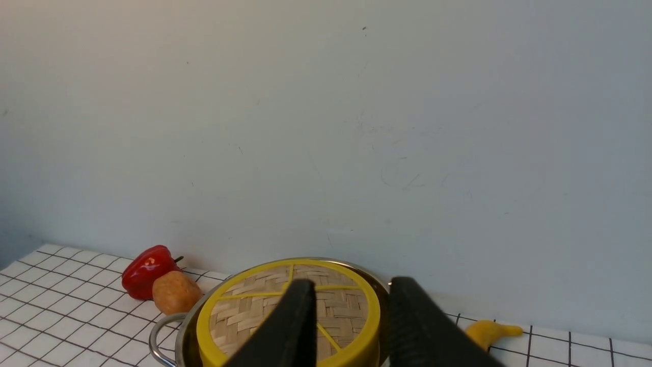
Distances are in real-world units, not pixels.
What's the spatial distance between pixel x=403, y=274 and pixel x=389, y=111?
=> 24.9 cm
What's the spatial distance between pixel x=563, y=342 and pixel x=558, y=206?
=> 18.6 cm
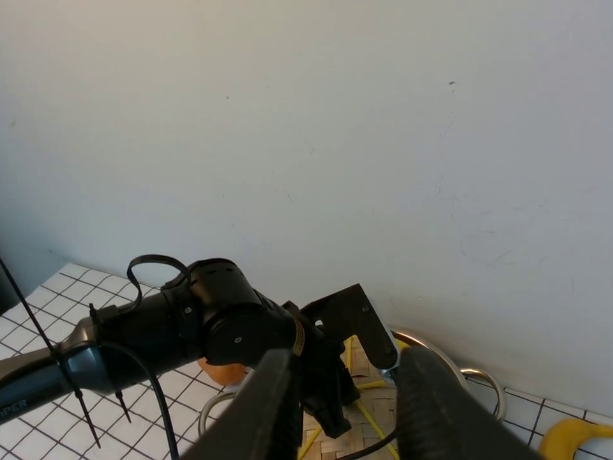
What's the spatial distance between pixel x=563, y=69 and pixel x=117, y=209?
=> 68.1 cm
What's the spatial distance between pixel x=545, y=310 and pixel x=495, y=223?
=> 12.3 cm
